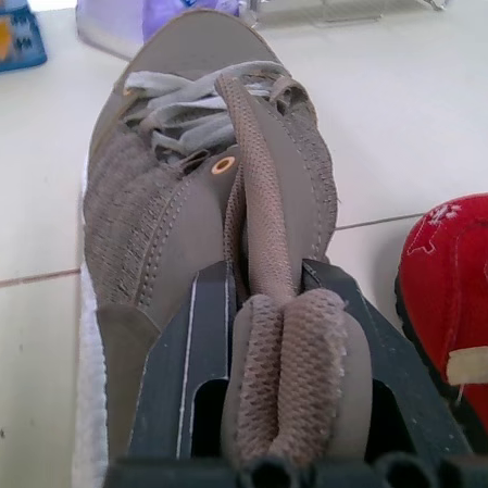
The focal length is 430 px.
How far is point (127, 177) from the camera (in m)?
0.141
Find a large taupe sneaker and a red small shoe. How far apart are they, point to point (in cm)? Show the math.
Large taupe sneaker: at (210, 167), depth ≈ 11.7 cm
Red small shoe: at (478, 287), depth ≈ 16.8 cm
Difference in the image plane ≈ 11.2 cm
Depth difference = 16.8 − 11.7 = 5.1 cm
Straight-line distance = √(difference in the image plane² + depth difference²) = √(11.2² + 5.1²) = 12.3 cm
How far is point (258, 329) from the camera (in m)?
0.066
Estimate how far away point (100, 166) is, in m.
0.155
